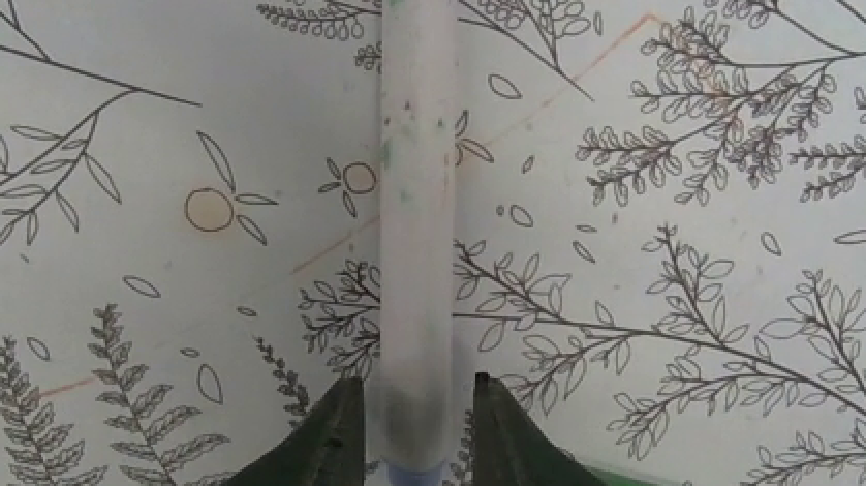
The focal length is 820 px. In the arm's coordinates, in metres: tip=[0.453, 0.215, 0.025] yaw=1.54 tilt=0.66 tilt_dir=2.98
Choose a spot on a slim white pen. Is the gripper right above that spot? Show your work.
Slim white pen: at (406, 158)
Going straight down, the gripper lands at: (418, 392)
Offset right in the picture ≈ -0.002 m
Offset up in the picture ≈ 0.042 m
Picture right, in the arm's axes = (cos(yaw), sin(yaw)) = (cos(1.54), sin(1.54)) = (0.031, 1.000)
Picture up, in the arm's axes = (-sin(yaw), cos(yaw)) = (-1.000, 0.031)
Move = offset right × picture right + offset up × picture up = -0.002 × (0.031, 1.000) + 0.042 × (-1.000, 0.031) = (-0.042, -0.001) m
Goal = tip + move = (0.453, 0.215) + (-0.042, -0.001) = (0.411, 0.214) m
Length of the move = √((-0.042)² + (-0.001)²) = 0.042 m
Lined up (within 0.02 m)? 0.042 ≥ 0.02, so no
